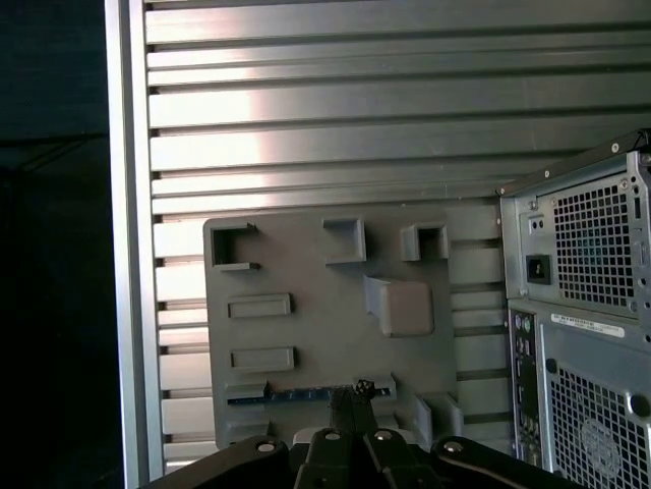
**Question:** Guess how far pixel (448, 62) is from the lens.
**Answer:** 375 mm

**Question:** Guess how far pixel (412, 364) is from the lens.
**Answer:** 360 mm

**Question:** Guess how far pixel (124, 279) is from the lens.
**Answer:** 365 mm

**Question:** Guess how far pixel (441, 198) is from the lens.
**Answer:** 372 mm

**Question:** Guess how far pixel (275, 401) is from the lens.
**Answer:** 342 mm

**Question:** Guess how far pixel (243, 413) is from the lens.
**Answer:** 355 mm

